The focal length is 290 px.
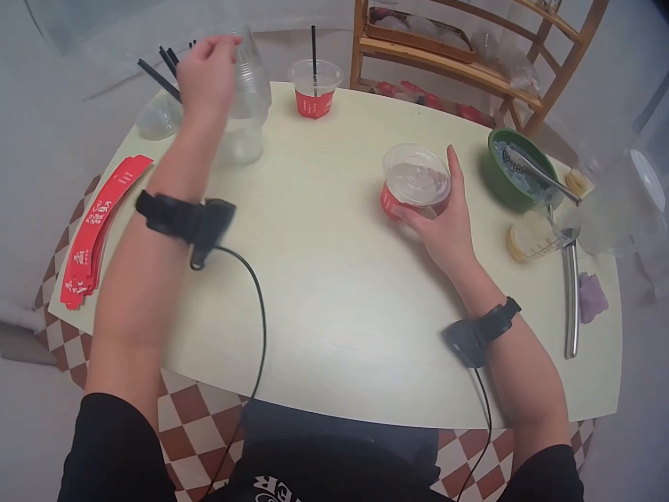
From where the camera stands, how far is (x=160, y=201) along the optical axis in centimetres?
24.0

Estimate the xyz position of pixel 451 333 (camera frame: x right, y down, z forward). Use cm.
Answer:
(16.3, 10.9, 36.2)

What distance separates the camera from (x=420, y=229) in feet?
1.228

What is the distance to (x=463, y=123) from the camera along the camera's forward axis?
532 mm

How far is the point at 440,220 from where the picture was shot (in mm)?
365

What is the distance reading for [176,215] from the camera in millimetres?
248

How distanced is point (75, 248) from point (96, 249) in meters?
0.053

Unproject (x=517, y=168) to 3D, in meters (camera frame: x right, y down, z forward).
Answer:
(0.343, -0.155, 0.443)

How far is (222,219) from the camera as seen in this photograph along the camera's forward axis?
0.277m

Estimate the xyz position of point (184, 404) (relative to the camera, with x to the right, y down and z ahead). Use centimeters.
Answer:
(-54.4, 57.1, 85.4)

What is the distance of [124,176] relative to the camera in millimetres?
415

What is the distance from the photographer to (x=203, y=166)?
0.874 feet

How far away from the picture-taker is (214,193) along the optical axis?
425mm

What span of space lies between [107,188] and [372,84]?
3.258 ft

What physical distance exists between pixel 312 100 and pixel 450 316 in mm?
420

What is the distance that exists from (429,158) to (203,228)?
0.990 feet

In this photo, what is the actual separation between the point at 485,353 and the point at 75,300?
2.075 ft

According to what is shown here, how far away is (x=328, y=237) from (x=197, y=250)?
188 millimetres
